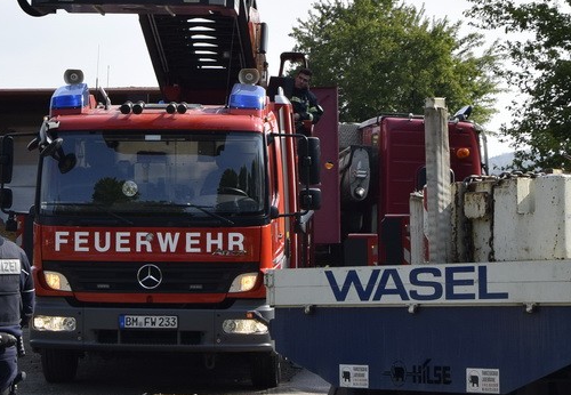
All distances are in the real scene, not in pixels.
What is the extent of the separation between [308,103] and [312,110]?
0.09 m

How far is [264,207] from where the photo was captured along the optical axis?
44.0 feet

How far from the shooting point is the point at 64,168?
1356 centimetres

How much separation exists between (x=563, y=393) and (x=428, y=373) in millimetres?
661

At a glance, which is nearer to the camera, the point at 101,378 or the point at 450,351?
the point at 450,351

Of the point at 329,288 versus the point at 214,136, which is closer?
the point at 329,288

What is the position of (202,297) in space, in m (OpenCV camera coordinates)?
(-0.77, 0.93, 13.33)

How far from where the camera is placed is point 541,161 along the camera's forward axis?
17710mm

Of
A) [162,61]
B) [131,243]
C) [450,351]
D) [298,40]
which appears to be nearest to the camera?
[450,351]

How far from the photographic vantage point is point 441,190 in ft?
24.6

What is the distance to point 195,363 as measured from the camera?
16.4m

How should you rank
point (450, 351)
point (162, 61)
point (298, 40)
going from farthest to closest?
point (298, 40), point (162, 61), point (450, 351)

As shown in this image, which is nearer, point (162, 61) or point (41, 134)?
point (41, 134)

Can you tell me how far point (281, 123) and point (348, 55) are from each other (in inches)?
1607

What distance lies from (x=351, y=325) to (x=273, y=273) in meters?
0.63

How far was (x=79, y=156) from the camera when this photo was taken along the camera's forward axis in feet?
44.6

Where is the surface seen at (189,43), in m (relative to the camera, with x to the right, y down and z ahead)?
(-1.07, -1.71, 15.81)

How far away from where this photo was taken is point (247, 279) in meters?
13.3

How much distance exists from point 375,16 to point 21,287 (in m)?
51.3

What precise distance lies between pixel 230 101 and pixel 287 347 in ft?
21.5

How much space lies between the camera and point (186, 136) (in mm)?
13532

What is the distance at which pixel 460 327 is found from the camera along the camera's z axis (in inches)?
273

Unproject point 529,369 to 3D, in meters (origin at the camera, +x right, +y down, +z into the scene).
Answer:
(1.12, 0.79, 6.60)
